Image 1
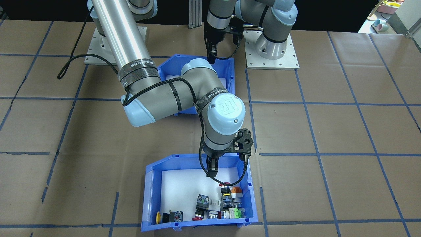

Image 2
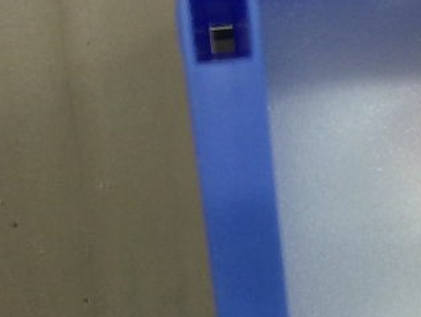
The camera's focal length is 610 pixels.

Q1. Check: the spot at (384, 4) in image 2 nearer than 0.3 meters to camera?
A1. Yes.

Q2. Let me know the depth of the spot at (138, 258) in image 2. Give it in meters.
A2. Approximately 0.236 meters.

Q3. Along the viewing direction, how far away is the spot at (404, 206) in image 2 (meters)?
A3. Approximately 0.217 meters.

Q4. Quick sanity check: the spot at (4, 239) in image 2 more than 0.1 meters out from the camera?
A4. Yes.

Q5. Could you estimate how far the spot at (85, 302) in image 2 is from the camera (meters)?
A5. Approximately 0.240 meters.

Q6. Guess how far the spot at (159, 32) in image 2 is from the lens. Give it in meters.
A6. Approximately 0.221 meters.

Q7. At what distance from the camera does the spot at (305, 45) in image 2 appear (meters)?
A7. Approximately 0.209 meters.

